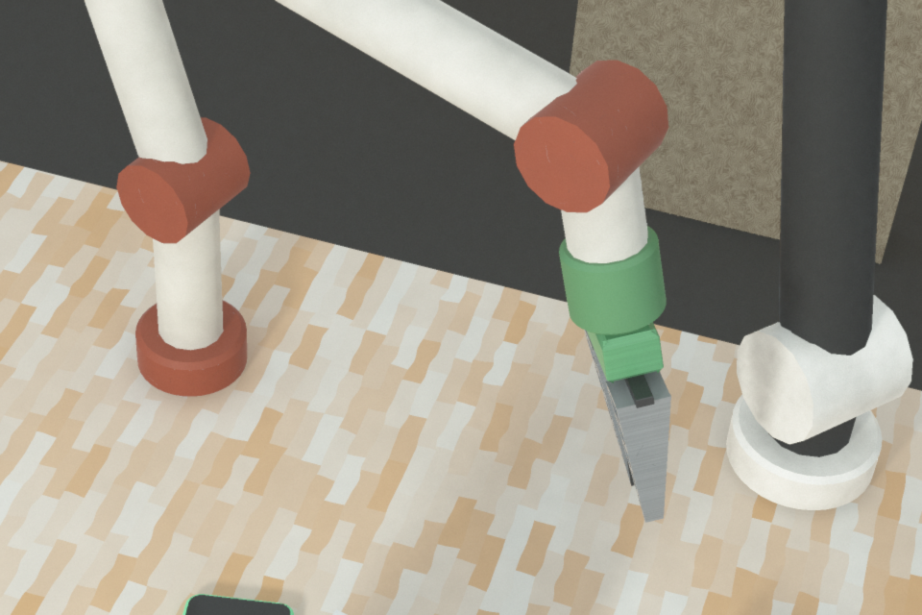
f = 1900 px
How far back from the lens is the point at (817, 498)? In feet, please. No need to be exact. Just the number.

4

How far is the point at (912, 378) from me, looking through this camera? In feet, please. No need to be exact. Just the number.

9

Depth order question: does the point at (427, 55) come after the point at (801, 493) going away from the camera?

No.

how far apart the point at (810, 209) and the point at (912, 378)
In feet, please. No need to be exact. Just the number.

5

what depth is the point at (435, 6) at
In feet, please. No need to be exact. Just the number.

4

